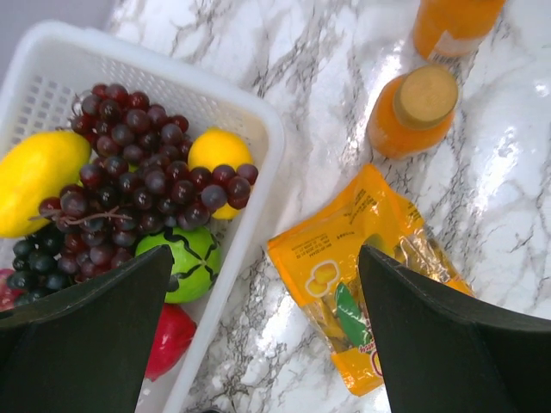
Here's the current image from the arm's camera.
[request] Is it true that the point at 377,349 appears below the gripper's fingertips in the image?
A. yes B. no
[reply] A. yes
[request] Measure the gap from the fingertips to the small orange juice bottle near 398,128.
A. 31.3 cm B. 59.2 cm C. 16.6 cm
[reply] C. 16.6 cm
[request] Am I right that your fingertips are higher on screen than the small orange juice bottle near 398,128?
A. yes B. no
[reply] B. no
